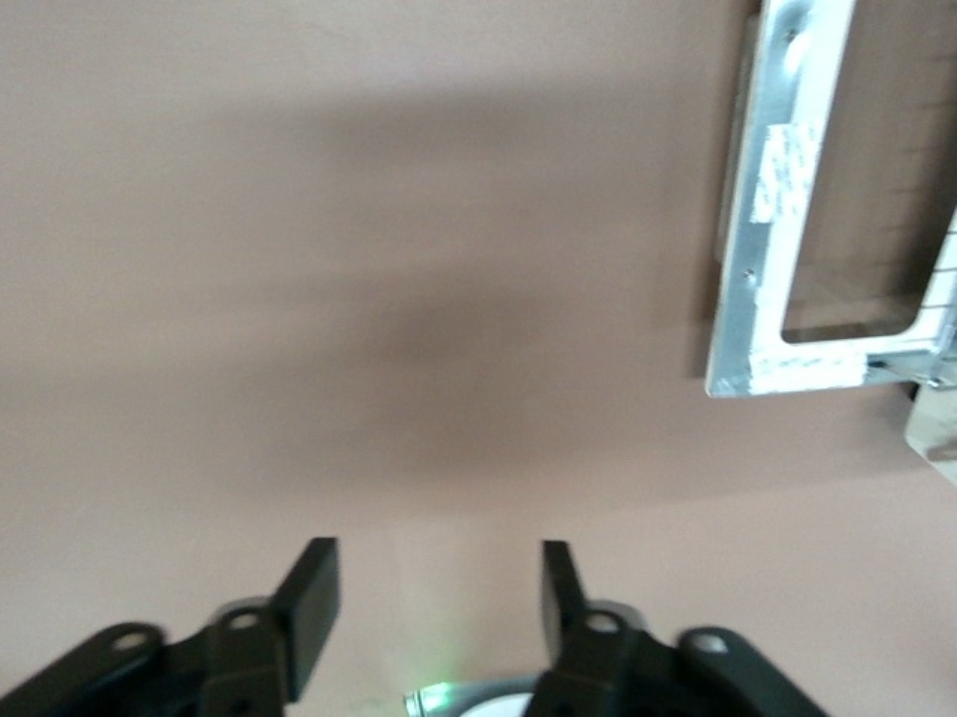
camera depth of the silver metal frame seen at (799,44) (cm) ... 27.0
